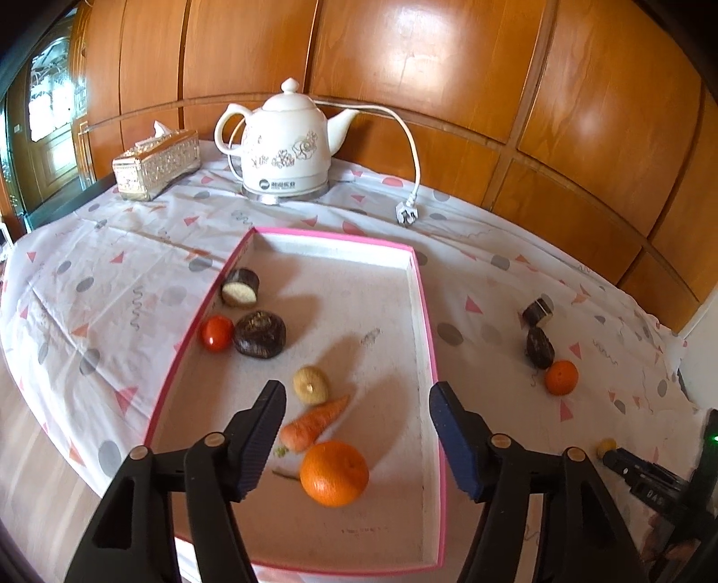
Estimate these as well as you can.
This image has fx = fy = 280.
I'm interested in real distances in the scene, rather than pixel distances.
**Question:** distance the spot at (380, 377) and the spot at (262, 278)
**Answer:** approx 15.4 centimetres

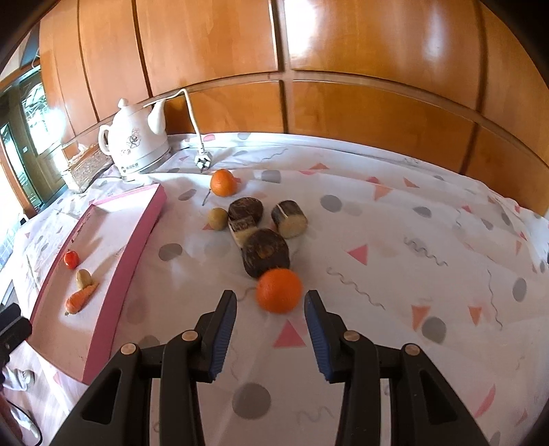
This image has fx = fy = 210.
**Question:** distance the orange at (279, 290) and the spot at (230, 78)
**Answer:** approx 42.6 centimetres

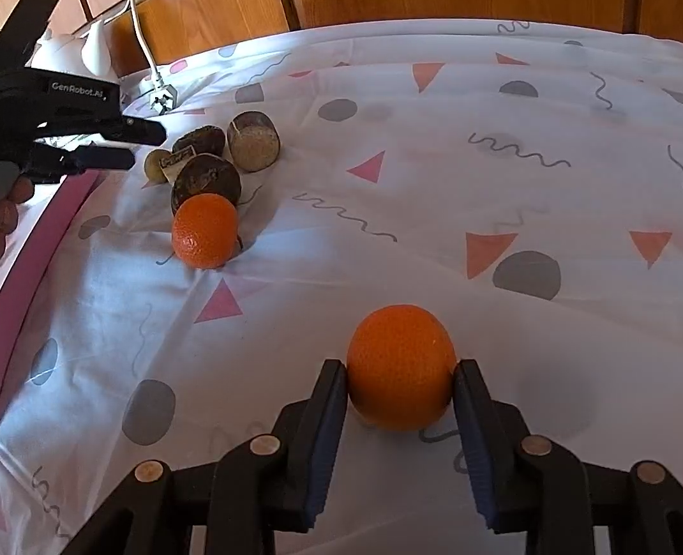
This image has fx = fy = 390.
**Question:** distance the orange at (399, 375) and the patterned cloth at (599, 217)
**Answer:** approx 13.7 centimetres

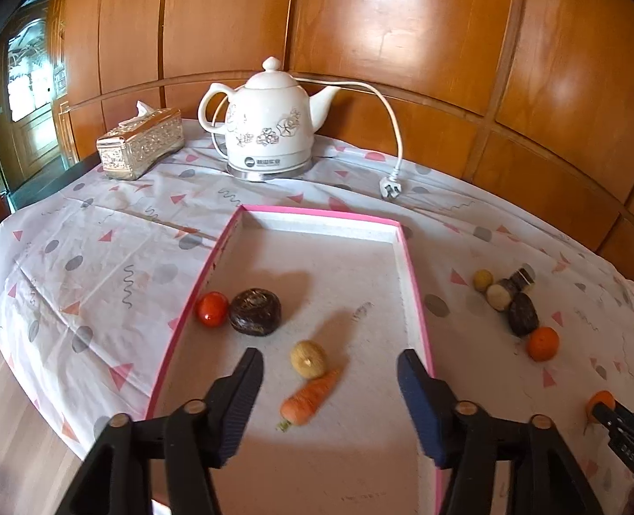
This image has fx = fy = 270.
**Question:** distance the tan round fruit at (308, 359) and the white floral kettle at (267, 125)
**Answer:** approx 32.8 centimetres

